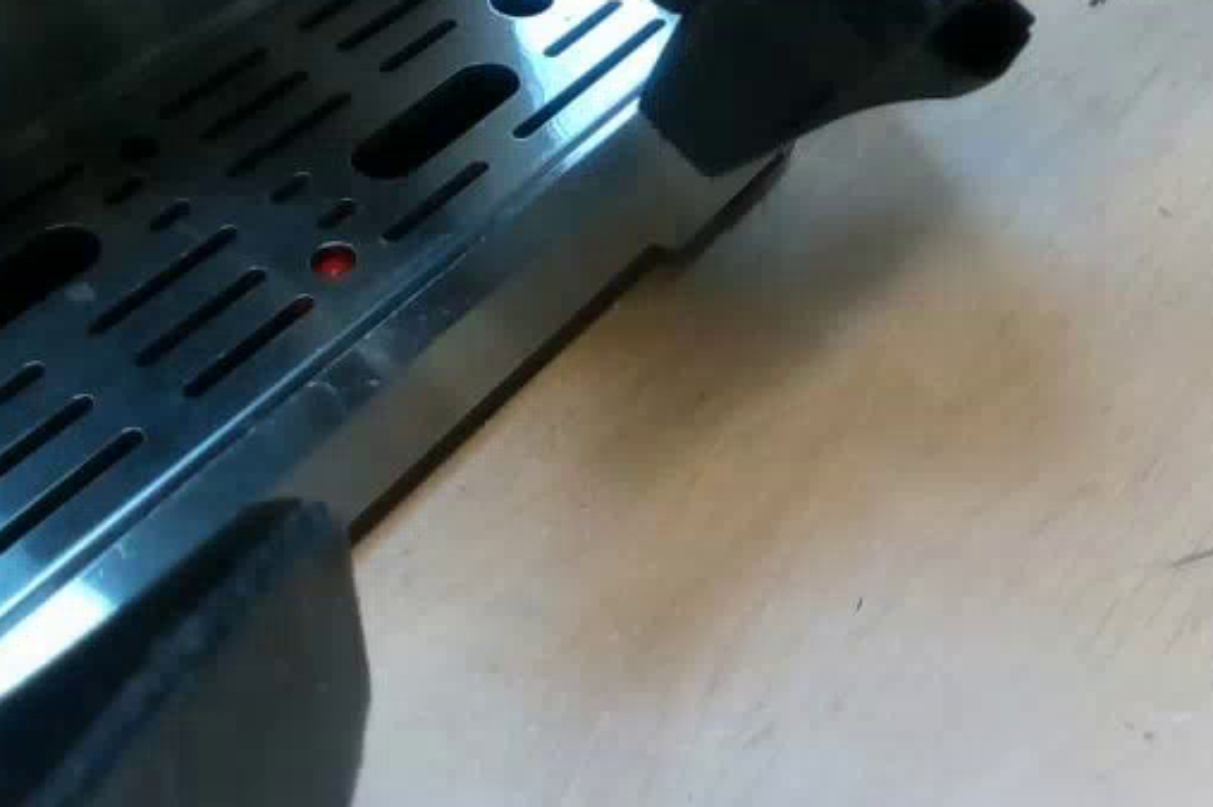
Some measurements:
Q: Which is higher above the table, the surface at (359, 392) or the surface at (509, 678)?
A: It's the surface at (359, 392).
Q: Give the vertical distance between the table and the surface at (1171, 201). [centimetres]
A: It's 0.0cm up.
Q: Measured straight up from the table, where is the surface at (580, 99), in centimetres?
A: Its height is 5.7cm.
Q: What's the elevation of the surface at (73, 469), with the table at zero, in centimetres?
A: It's 5.7cm up.
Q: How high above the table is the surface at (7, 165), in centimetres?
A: Its height is 5.7cm.
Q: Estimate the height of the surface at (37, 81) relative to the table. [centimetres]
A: Its height is 6.9cm.
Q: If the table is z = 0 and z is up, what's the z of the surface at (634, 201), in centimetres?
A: It's 4.2cm up.
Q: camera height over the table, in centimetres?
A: The camera is at 31.1cm.
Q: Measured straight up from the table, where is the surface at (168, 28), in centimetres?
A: It's 6.3cm up.
